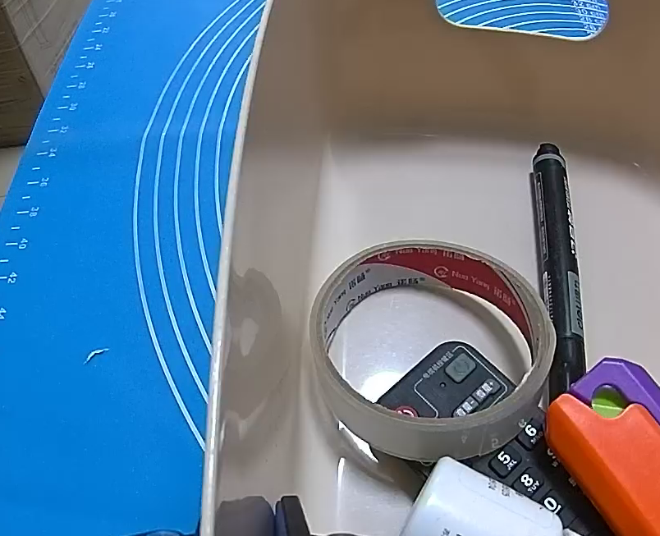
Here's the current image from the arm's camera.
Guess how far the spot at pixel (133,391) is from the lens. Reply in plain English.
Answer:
It's 9.1 in away.
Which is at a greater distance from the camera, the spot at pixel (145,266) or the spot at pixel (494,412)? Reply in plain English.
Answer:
Probably the spot at pixel (145,266).
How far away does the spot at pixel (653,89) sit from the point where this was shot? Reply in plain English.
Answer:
Roughly 10.4 in.
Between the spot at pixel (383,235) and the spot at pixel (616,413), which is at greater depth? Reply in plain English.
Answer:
It's the spot at pixel (383,235).
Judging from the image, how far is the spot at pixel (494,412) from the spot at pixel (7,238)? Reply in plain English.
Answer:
Estimated: 9.5 in.
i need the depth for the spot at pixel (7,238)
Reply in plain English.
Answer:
The depth is 10.9 in.
